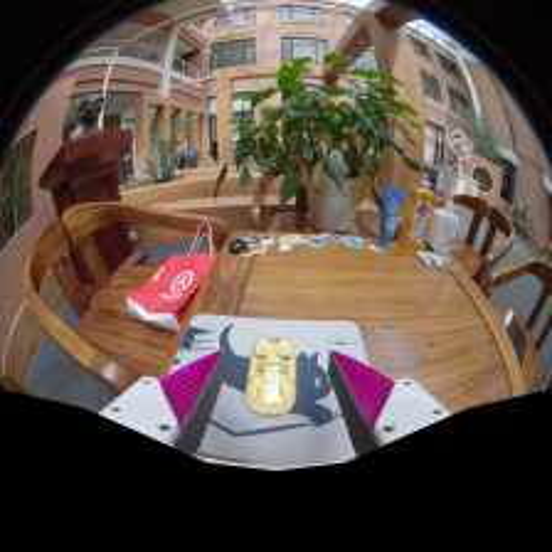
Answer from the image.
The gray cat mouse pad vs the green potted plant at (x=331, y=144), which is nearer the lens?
gray cat mouse pad

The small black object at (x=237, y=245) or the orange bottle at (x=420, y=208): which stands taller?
orange bottle

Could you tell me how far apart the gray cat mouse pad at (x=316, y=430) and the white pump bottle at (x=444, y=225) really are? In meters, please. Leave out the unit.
0.606

